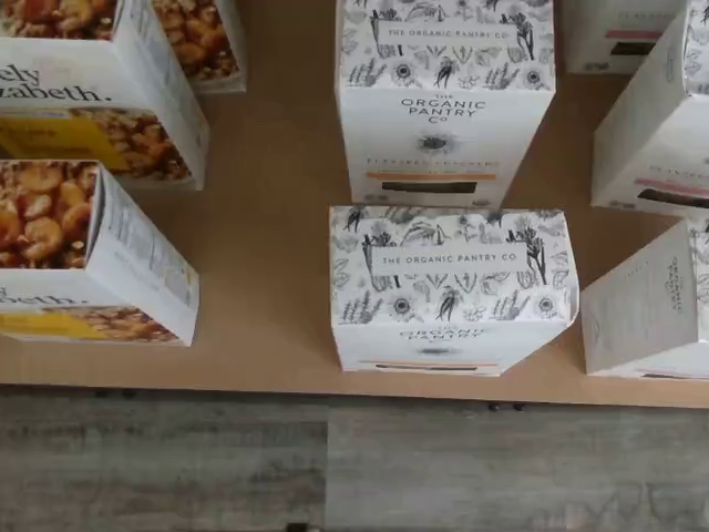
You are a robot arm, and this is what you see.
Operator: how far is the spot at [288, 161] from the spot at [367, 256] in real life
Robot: 24.3 cm.
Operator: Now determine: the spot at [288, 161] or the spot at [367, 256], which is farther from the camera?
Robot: The spot at [288, 161].
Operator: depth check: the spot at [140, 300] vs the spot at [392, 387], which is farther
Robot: The spot at [392, 387].
